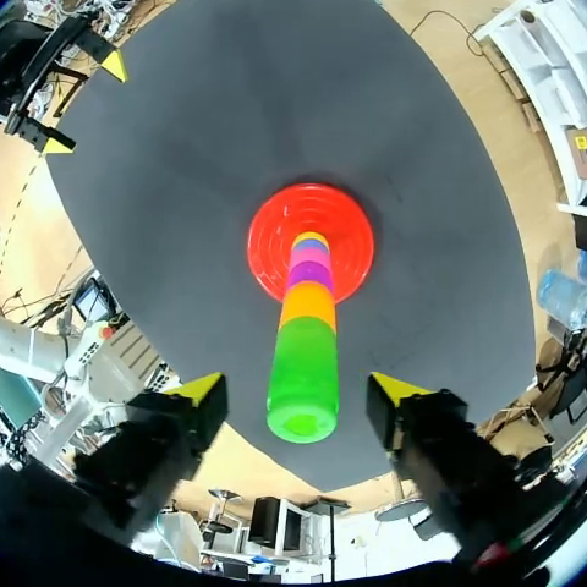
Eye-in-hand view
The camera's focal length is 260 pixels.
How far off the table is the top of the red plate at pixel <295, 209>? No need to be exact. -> 2 centimetres.
